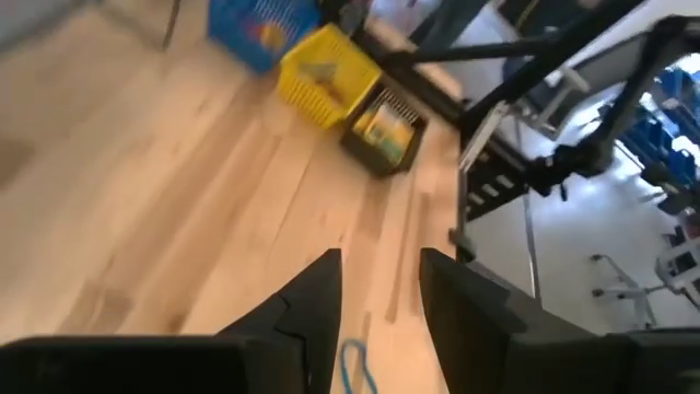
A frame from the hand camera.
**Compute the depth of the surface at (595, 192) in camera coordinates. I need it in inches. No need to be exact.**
148 in

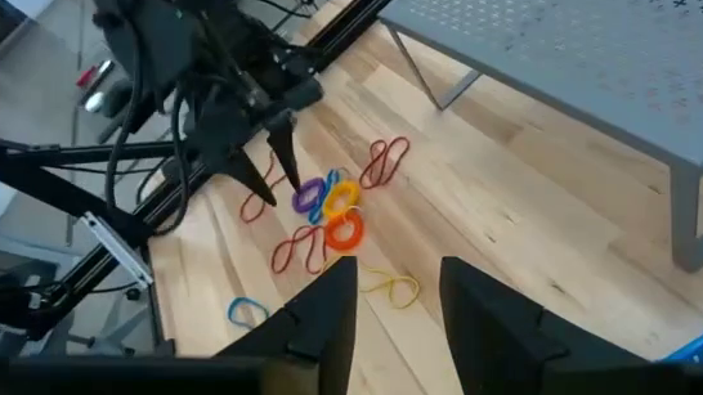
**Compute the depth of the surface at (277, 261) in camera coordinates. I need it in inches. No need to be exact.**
21 in

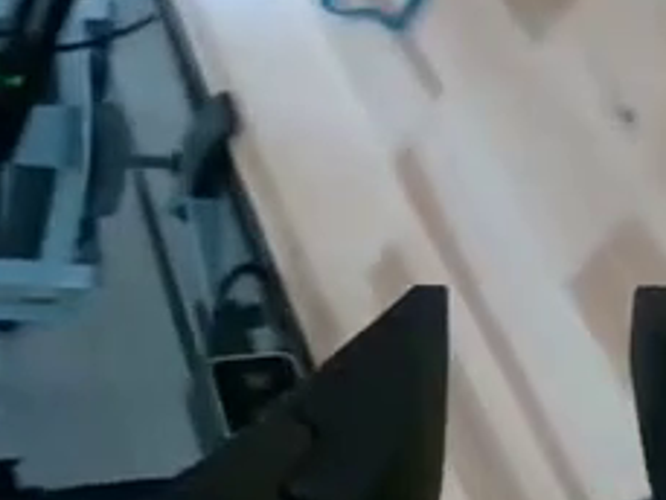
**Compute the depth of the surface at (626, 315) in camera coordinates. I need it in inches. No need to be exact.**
11 in

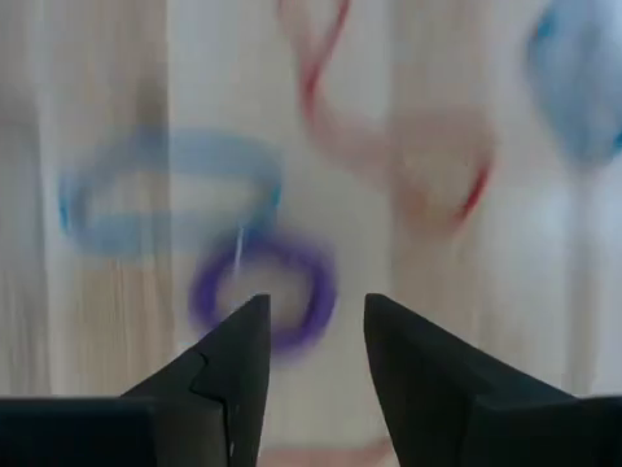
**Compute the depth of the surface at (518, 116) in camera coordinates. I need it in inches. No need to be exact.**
8 in

